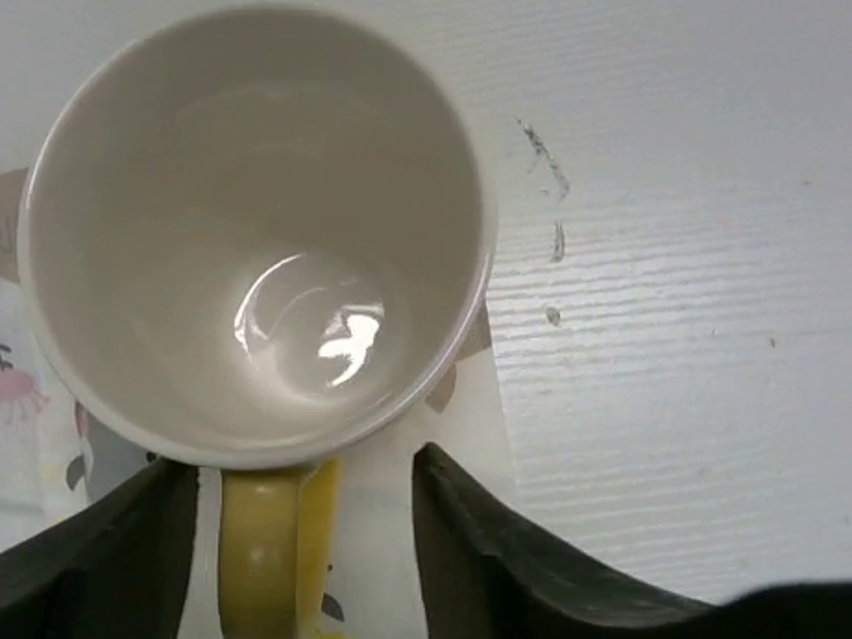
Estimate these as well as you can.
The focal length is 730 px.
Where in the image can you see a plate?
I'd need a view that shows the plate, and this one doesn't.
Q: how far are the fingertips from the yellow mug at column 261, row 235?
5.7 centimetres.
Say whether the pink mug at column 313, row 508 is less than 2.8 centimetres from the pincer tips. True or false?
No pink mug in view, so I can't say.
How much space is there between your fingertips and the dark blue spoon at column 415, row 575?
I don't see the dark blue spoon anywhere in the frame.
